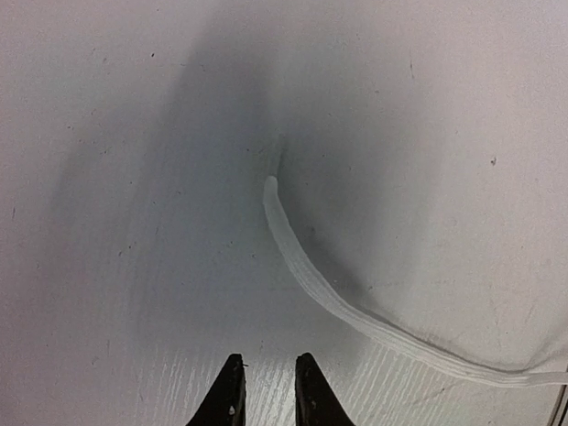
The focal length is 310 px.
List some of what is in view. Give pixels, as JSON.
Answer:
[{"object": "white lace", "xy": [291, 257]}]

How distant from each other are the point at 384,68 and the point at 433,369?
5.79 inches

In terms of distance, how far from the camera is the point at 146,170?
0.409 ft

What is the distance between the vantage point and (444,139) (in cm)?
13.1

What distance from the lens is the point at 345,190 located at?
5.05 inches

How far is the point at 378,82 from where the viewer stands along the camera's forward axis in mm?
130

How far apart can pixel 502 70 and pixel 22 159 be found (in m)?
0.268

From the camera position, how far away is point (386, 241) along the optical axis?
0.422 feet

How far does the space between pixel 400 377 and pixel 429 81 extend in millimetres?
143

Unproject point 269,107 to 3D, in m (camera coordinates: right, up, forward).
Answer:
(-0.006, 0.045, 0.128)

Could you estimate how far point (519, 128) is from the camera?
0.134m

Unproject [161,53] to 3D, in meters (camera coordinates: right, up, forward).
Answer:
(-0.057, 0.075, 0.126)

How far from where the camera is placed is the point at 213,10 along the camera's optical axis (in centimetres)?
12.8

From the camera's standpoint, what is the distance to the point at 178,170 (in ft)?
0.411

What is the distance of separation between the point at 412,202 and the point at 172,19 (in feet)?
0.471
